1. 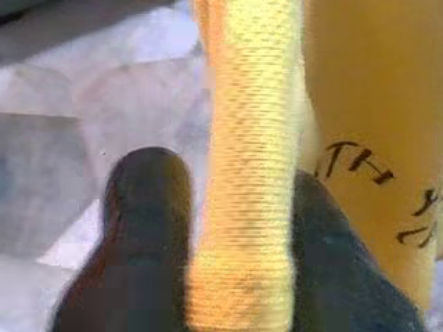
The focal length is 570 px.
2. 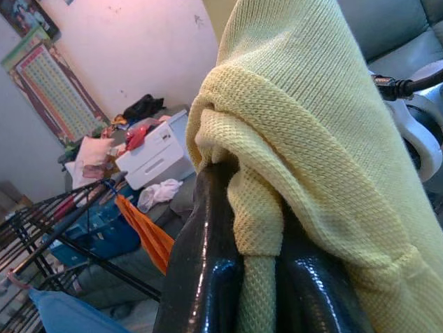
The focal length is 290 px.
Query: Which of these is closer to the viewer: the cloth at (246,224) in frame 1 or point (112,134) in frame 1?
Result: cloth at (246,224) in frame 1
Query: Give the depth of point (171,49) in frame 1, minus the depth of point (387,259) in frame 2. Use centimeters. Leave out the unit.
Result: 102.6
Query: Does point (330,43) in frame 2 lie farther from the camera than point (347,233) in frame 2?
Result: yes
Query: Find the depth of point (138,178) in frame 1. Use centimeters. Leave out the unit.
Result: 8.2
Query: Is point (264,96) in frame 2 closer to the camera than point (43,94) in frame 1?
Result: yes
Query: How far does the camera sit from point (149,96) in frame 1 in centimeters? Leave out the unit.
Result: 105.6
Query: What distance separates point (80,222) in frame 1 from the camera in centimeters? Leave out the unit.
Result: 99.0
